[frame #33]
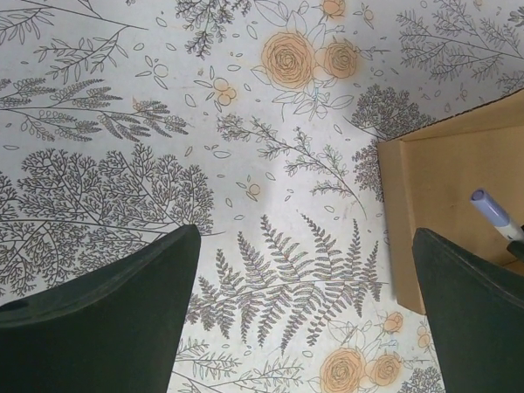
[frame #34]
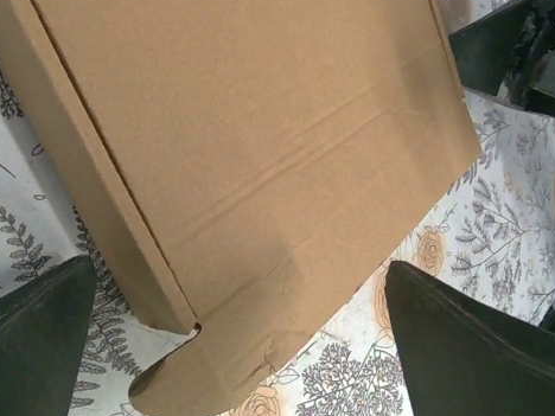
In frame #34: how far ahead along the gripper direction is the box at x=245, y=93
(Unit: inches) It's 2.1 inches.
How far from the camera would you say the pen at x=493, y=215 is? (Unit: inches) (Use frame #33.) I'd estimate 10.0 inches.
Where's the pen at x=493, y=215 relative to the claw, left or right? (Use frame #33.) Right, no doubt.
